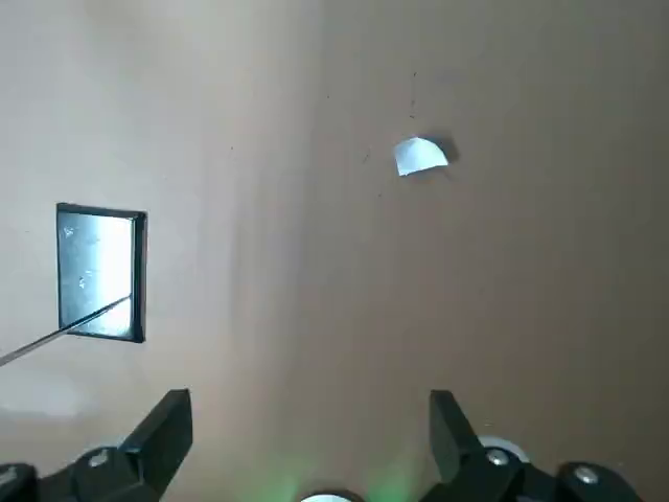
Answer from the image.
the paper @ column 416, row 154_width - 0.06 m
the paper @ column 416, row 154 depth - 0.56 m
